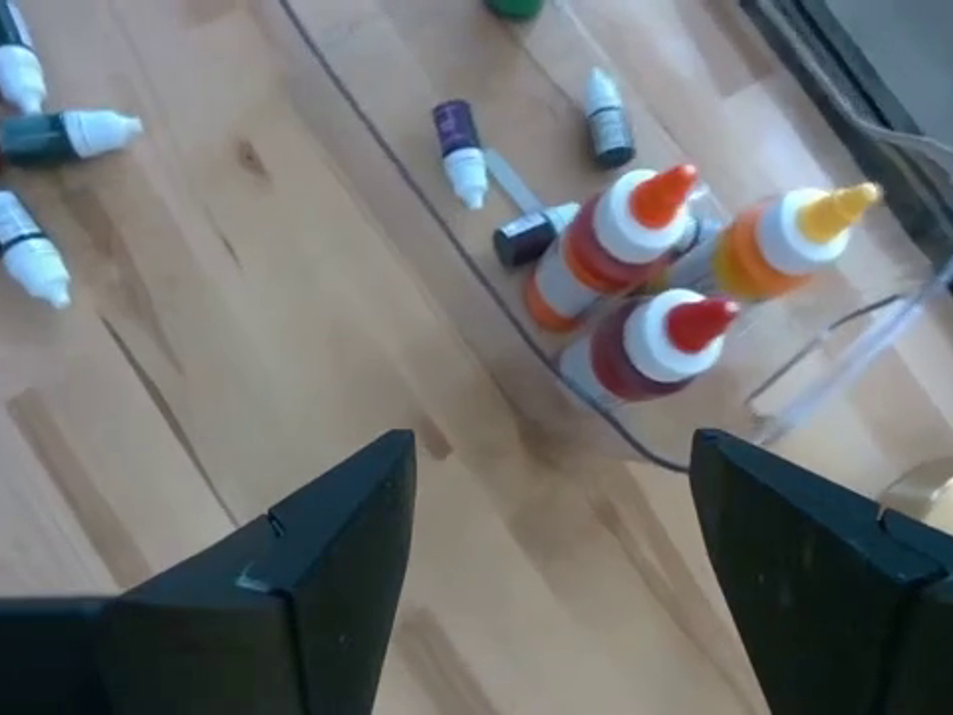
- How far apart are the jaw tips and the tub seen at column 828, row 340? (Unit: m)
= 0.271
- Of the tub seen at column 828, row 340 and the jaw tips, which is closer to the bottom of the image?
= the jaw tips
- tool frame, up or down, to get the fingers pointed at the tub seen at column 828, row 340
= down
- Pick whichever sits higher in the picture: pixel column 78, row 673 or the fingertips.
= the fingertips
